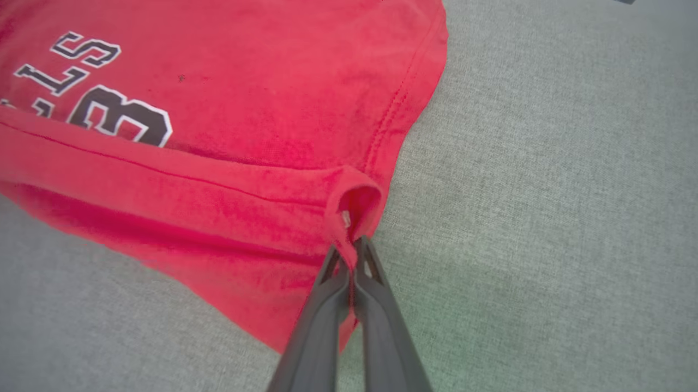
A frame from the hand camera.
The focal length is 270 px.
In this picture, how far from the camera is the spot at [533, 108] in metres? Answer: 0.168 m
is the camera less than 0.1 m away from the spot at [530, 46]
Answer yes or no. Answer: no
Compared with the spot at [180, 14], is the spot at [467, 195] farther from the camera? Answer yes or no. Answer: no
